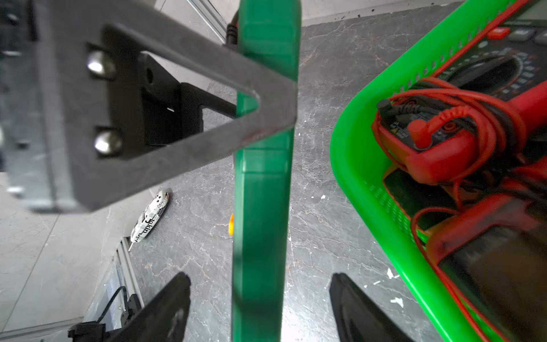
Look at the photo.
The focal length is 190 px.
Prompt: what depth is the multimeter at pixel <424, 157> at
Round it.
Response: 14 cm.

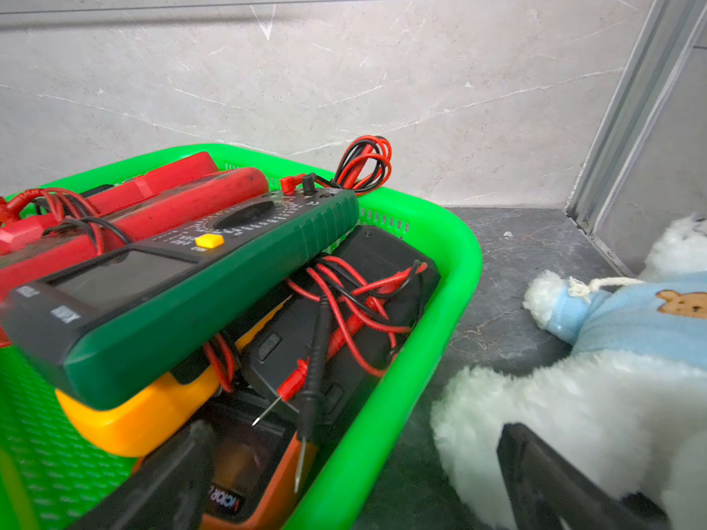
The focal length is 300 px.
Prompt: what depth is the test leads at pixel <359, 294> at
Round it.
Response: 16 cm.

